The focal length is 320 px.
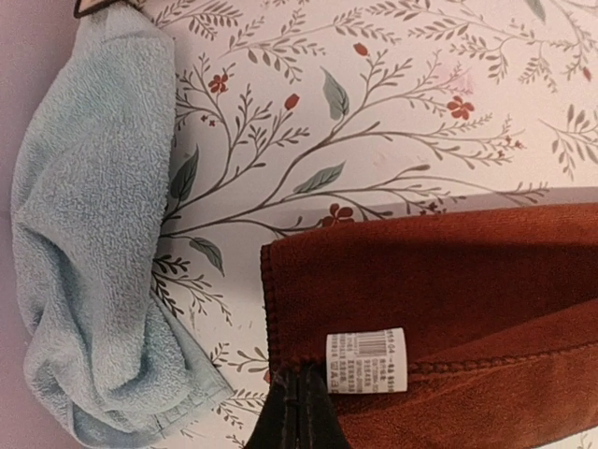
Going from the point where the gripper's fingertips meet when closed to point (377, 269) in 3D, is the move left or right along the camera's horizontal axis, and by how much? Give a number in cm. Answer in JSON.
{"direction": "right", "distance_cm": 3.4}

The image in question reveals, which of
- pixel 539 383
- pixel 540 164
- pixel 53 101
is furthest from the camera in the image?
pixel 53 101

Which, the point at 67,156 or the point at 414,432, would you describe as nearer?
the point at 414,432

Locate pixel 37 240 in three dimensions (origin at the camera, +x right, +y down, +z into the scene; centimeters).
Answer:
(-15.3, 1.2, 14.5)

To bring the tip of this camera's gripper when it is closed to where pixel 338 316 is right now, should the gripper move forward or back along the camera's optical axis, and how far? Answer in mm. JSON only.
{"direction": "forward", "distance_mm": 33}

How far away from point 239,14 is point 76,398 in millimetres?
280

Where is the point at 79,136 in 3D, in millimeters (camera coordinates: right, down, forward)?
(-146, -56, 176)

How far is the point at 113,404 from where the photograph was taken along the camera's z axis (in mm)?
142

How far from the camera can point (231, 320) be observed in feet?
0.55

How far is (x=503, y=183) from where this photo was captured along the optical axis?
0.471ft

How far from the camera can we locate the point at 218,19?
0.18m

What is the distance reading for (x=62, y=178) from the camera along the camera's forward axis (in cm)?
14.6

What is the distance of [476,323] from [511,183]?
0.08m

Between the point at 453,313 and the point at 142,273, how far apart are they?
0.485 ft

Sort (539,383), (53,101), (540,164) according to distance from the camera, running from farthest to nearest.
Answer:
1. (53,101)
2. (540,164)
3. (539,383)

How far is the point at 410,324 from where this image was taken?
12.3cm

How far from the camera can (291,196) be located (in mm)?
164

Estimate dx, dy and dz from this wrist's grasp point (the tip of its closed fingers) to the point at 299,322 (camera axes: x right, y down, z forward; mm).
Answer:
(1, -9, 35)

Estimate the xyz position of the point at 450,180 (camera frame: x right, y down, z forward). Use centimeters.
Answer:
(7.9, -2.0, 14.9)

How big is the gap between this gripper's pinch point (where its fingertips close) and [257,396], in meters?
0.09

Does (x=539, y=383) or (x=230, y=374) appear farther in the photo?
(x=230, y=374)

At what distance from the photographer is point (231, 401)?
0.17 m

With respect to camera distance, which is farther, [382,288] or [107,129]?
[107,129]

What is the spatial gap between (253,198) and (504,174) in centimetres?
13.6

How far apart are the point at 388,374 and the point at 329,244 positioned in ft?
0.21

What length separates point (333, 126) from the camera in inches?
6.35

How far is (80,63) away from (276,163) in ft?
0.47
